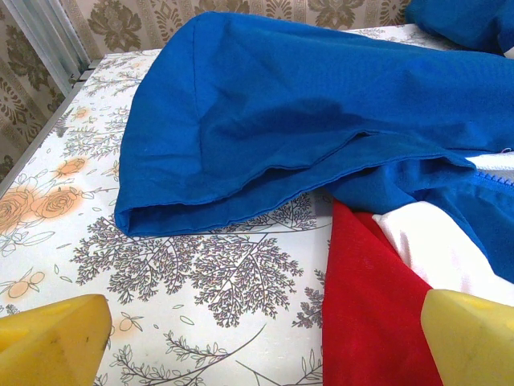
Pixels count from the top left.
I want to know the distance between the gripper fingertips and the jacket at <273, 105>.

155 mm

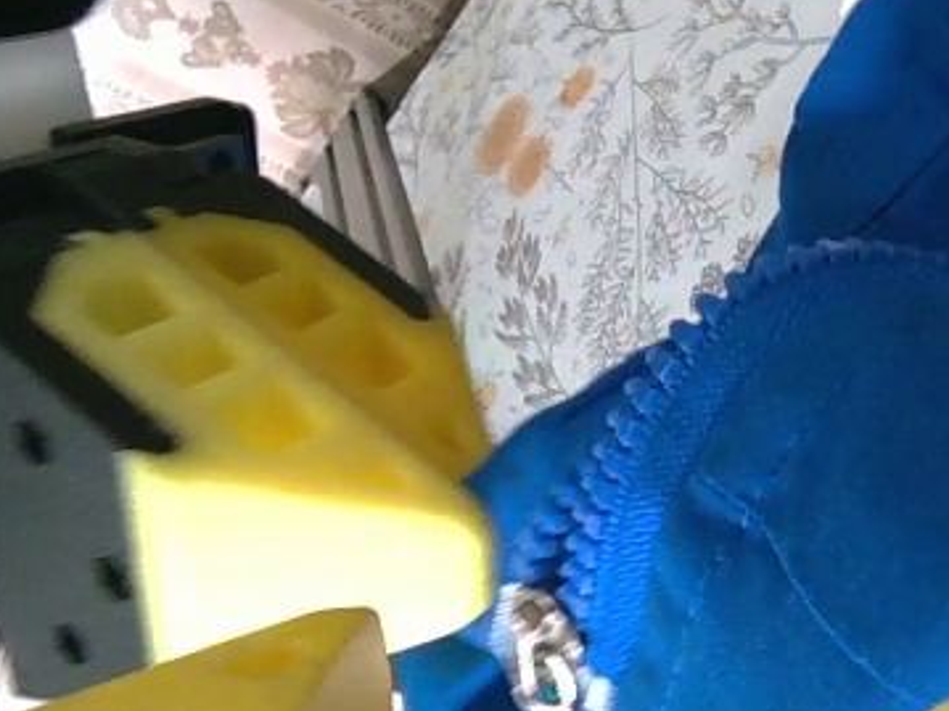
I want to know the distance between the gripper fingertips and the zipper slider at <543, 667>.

18 mm

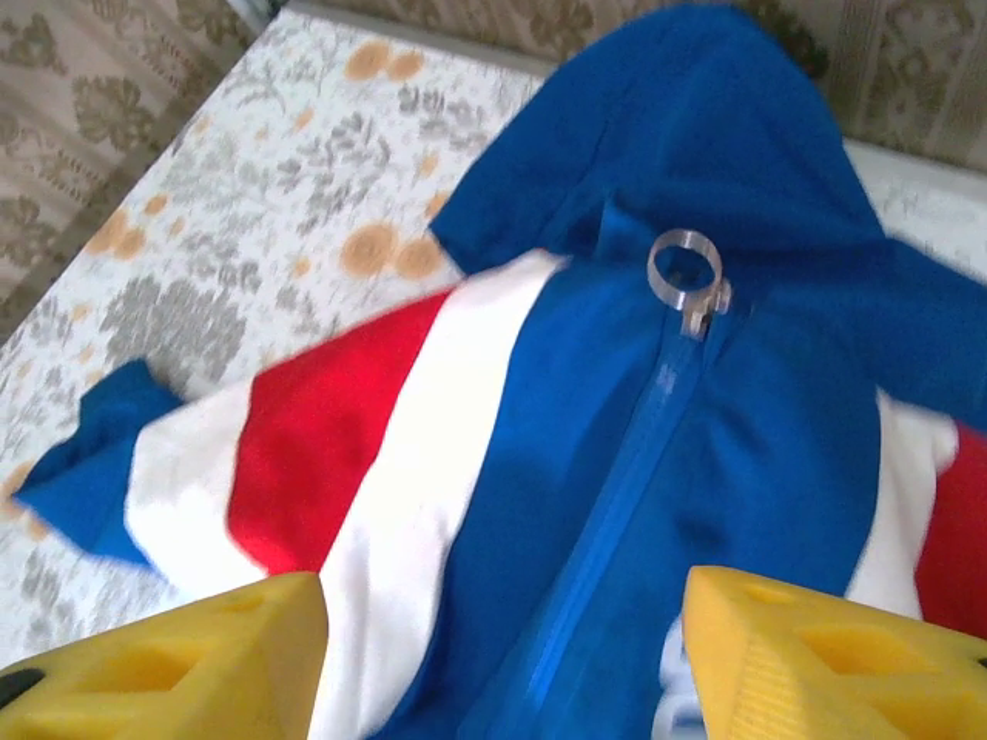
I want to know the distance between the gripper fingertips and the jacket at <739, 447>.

102 mm

